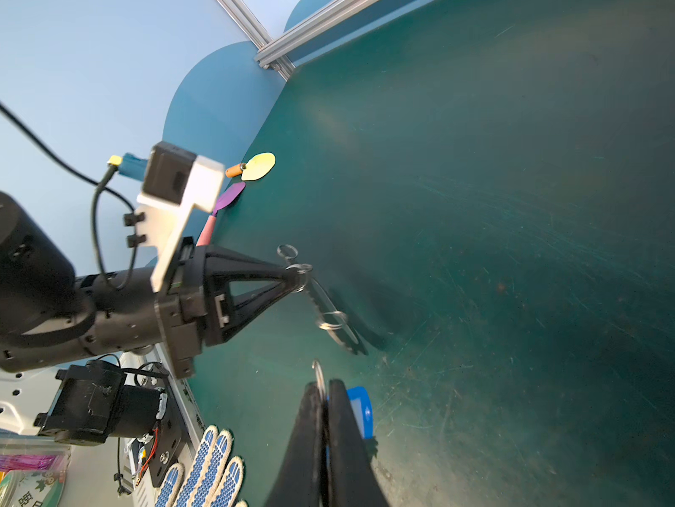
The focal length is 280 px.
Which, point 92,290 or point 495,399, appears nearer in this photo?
point 92,290

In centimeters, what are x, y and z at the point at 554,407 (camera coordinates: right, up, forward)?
(13.5, -8.9, 19.3)

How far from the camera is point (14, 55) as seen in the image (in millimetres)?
457

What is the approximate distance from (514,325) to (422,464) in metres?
0.117

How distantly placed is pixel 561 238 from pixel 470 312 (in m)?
0.084

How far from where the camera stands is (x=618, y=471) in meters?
0.170

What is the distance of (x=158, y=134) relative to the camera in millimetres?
629

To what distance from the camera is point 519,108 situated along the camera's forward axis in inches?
11.42

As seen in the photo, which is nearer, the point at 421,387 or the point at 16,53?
the point at 421,387

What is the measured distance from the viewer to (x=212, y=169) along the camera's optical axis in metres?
0.179

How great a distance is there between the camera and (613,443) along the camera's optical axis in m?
0.174

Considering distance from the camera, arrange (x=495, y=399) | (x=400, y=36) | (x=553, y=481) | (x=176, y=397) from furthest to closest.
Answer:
(x=400, y=36)
(x=176, y=397)
(x=495, y=399)
(x=553, y=481)

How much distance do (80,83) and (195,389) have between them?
60.4cm

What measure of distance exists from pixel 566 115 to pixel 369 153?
0.717ft

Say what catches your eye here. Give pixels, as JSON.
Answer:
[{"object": "keys", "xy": [363, 410]}]

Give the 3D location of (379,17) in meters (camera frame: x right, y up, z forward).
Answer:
(0.083, 0.442, 0.542)

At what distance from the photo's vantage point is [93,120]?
21.56 inches

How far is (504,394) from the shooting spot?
21.0 cm
